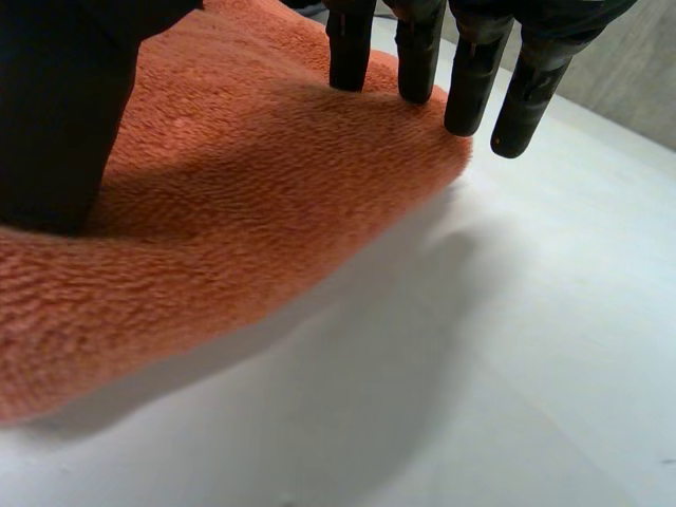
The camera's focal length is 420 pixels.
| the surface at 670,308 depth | 7.6 inches |
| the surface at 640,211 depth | 11.3 inches |
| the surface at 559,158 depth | 12.9 inches |
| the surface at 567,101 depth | 22.1 inches |
